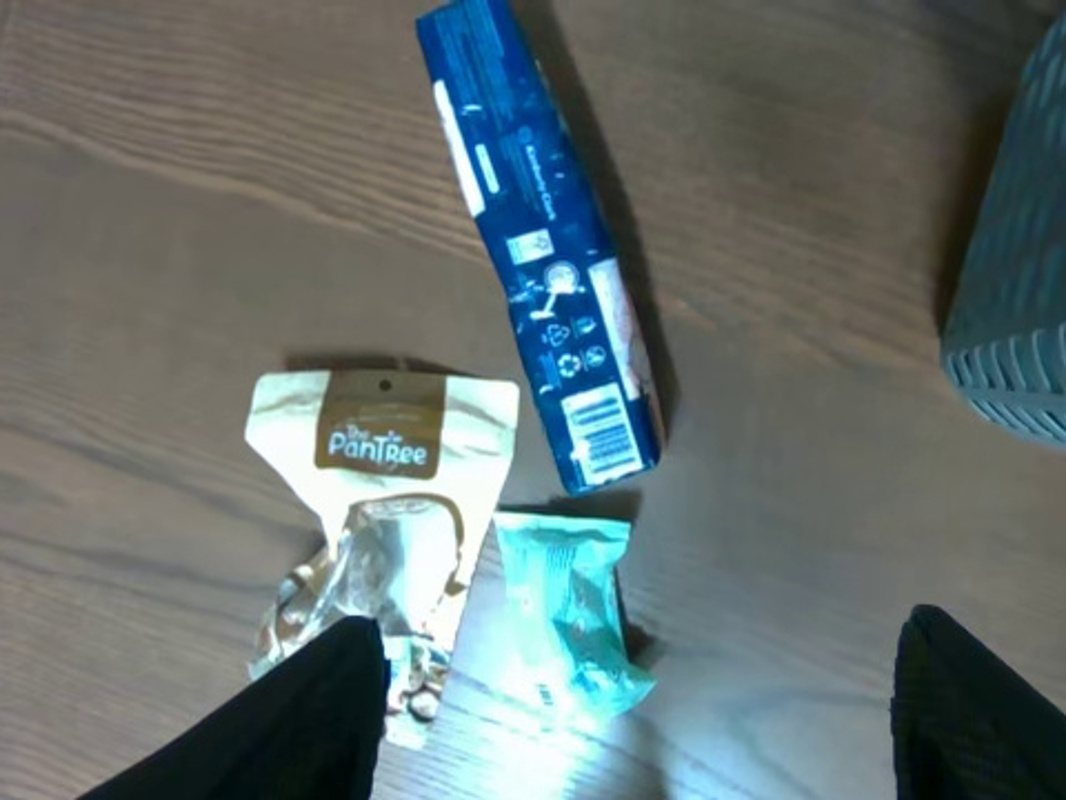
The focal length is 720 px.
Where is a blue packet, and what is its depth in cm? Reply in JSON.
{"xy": [538, 276], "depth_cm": 37.6}
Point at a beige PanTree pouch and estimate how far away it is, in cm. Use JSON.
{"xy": [383, 476], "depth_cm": 40.7}
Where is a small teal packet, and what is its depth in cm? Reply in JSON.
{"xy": [567, 612], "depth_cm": 40.2}
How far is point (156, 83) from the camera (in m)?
0.473
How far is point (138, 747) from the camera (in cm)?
46.9
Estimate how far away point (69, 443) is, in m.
0.476
